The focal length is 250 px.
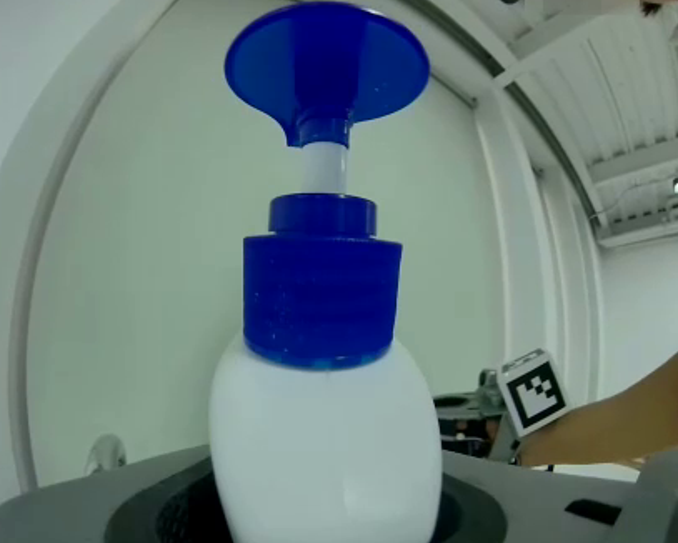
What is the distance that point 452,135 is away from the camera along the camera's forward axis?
107.7cm

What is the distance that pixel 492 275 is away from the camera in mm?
970

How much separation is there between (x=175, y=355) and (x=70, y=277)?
23.7 cm

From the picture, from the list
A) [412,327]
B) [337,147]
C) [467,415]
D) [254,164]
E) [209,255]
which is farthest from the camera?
[412,327]

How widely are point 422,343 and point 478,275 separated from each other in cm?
41.9

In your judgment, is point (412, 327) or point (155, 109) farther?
point (412, 327)

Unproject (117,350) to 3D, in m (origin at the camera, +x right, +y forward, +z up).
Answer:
(-0.365, 0.305, -0.119)

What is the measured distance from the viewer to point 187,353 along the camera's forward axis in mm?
367

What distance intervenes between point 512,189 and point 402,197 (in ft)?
2.517

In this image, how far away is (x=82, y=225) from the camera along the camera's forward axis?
1.034 feet

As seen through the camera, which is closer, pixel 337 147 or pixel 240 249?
pixel 337 147

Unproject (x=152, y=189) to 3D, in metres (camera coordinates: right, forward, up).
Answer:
(-0.344, 0.399, 0.172)

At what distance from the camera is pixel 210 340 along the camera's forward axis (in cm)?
39.4

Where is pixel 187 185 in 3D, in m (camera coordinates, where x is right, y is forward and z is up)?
(-0.288, 0.436, 0.179)

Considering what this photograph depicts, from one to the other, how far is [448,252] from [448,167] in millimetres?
384

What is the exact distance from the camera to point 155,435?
0.980ft

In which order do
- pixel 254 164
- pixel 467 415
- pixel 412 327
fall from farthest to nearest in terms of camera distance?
pixel 412 327
pixel 254 164
pixel 467 415

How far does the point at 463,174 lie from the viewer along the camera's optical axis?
3.374 feet

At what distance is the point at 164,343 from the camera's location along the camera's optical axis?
34.9cm

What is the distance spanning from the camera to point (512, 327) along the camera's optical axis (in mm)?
986

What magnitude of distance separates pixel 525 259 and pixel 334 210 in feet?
4.143

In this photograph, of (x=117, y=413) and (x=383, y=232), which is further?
(x=383, y=232)

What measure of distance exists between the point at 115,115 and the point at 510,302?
144.0 cm
